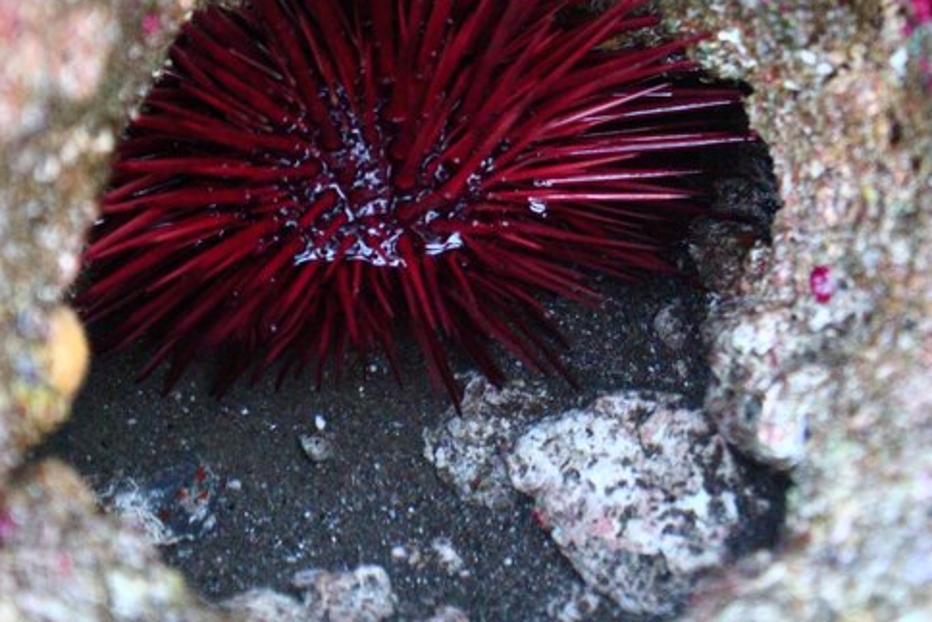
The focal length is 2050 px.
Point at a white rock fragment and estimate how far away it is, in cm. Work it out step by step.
Position in the image: (632, 495)
Opposite edges: (547, 420), (711, 567)
Span in the image = √((711 − 547)² + (567 − 420)²) = 220 px
Real span ≈ 4.6 cm
Distance = focal length × real span / span in the image = 2050 × 4.6 / 220 = 42.9 cm
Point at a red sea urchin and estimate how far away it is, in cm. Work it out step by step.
Position in the image: (397, 160)
Opposite edges: (85, 259), (738, 91)
Span in the image = √((738 − 85)² + (259 − 91)²) = 674 px
Real span ≈ 14.5 cm
Distance = focal length × real span / span in the image = 2050 × 14.5 / 674 = 44.1 cm
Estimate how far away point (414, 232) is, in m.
0.451
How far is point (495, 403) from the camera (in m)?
0.462
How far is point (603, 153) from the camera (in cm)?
44.5
